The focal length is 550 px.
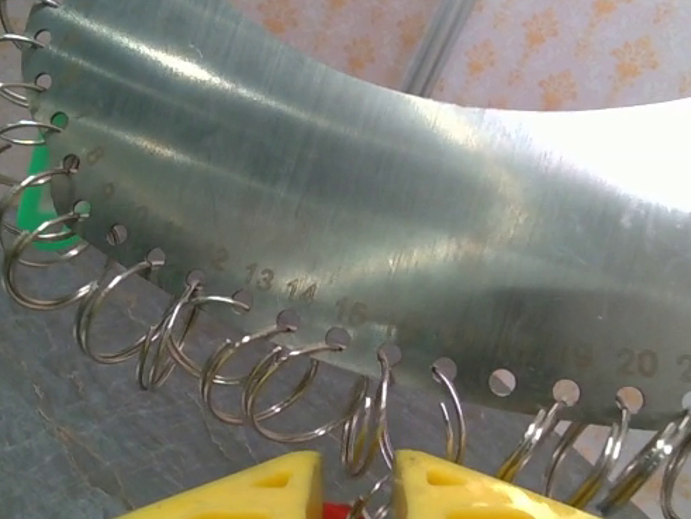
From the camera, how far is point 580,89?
0.683m

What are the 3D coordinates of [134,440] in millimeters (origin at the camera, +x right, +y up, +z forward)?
(-142, -123, 371)

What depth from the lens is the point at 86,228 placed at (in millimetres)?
112

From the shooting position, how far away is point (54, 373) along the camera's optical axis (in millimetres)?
395

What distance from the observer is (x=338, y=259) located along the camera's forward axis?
0.099 m

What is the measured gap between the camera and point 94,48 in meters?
0.112

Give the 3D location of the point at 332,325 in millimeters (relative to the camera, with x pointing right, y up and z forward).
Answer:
(-2, -12, 98)

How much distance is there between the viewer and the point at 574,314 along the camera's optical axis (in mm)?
88

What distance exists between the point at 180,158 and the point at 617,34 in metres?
0.700

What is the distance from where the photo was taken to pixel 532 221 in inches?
3.60

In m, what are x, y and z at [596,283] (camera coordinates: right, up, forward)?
(0.041, -0.004, 0.088)

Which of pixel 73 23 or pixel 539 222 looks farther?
pixel 73 23

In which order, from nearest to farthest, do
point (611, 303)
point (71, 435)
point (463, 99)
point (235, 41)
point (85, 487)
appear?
point (611, 303) < point (235, 41) < point (85, 487) < point (71, 435) < point (463, 99)

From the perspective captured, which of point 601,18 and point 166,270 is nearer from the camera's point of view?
point 166,270

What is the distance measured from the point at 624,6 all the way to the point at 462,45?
238mm

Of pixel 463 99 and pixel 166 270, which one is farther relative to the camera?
pixel 463 99

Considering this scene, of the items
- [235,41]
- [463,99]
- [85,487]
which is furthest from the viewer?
[463,99]

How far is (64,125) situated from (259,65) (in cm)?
4.3

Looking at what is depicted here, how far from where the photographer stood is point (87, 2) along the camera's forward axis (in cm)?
11.3

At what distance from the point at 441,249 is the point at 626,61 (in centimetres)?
67.4

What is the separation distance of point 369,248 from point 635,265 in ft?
0.143

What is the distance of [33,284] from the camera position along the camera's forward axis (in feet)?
1.559

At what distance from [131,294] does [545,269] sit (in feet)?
1.624
